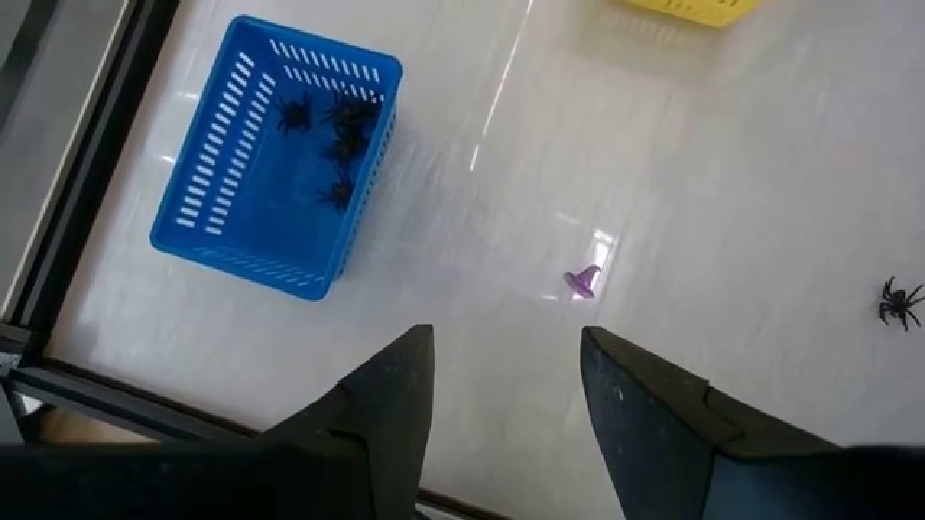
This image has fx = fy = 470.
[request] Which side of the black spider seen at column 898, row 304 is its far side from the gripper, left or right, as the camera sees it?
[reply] right
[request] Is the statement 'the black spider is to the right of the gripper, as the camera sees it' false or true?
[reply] true
